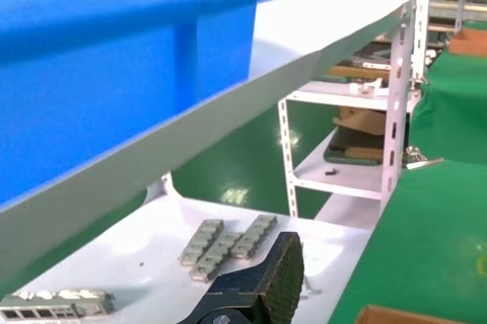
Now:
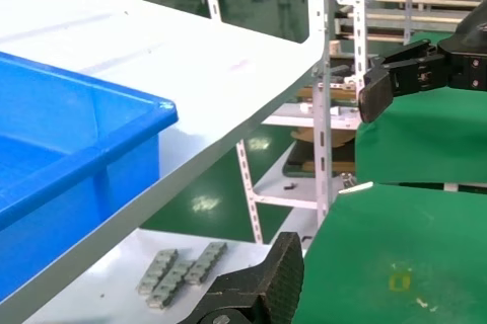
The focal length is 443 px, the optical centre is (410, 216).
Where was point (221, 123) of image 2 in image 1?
[315, 38]
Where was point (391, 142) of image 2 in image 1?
[448, 125]
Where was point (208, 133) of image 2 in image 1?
[297, 46]
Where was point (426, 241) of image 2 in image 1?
out of view
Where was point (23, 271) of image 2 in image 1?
[70, 153]
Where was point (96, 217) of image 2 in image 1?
[175, 102]
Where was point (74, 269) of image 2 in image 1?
[141, 171]
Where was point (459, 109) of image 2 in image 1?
out of view
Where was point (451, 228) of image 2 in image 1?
out of view
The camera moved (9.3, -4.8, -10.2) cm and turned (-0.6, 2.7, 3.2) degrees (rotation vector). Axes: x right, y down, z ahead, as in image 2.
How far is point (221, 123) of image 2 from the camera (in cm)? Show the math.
Match in image 1: (315, 38)
Lens distortion: small
Corrected for the turn = (315, 38) rotated by (0.6, -2.7, -3.2) degrees = (282, 37)
Disparity in y = 37 − 123 = -86 px
Pixels from centre = 37 − 216 = -179 px
Depth = (focal length × move down − pixels from centre × move ahead) ÷ disparity = (443 × (-4.8) − (-179) × (-10.2)) ÷ (-86) = (-2126.4 − 1825.8) ÷ (-86) = -3952.2 ÷ (-86) = 46.0 cm
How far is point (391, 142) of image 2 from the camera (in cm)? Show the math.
Match in image 1: (448, 125)
Lens distortion: small
Corrected for the turn = (448, 125) rotated by (0.6, -2.7, -3.2) degrees = (422, 119)
Disparity in x = 422 − 391 = 31 px
Pixels from centre = 422 − 410 = 12 px
Depth = (focal length × move right − pixels from centre × move ahead) ÷ disparity = (443 × 9.3 − 12 × (-10.2)) ÷ 31 = (4119.9 − (-122.4)) ÷ 31 = 4242.3 ÷ 31 = 136.8 cm
